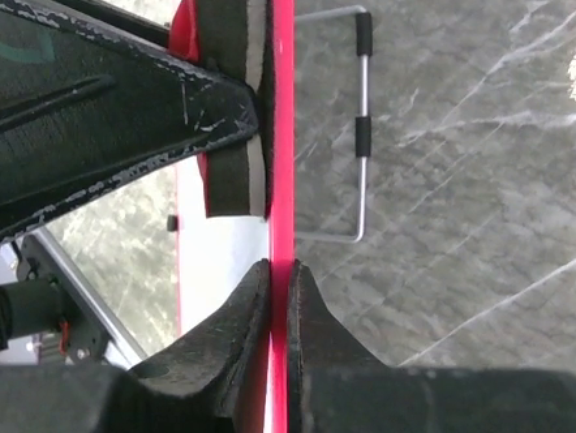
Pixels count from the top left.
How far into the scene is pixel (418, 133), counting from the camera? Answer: Looks like 30.7 cm.
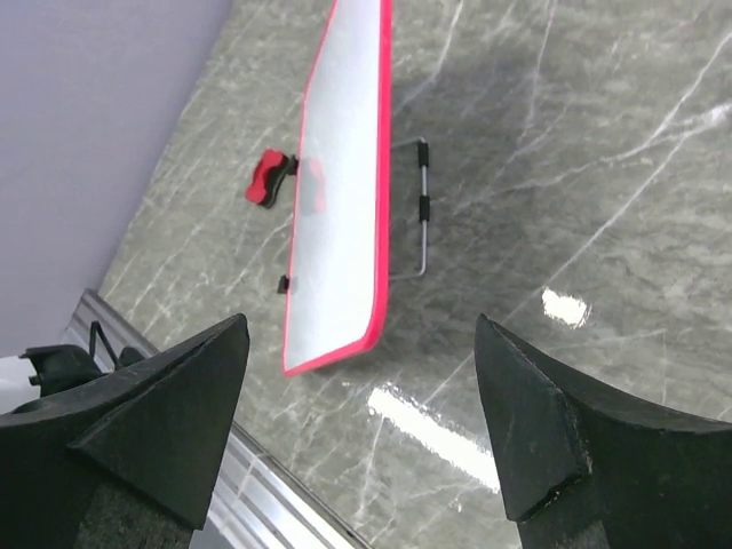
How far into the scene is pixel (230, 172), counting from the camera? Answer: Looks like 63.9 cm.
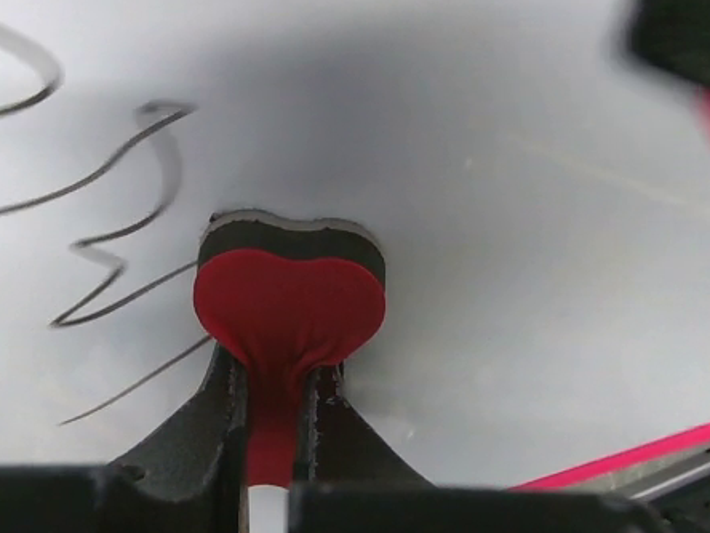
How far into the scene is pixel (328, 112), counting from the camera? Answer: Looks like 11.5 cm.
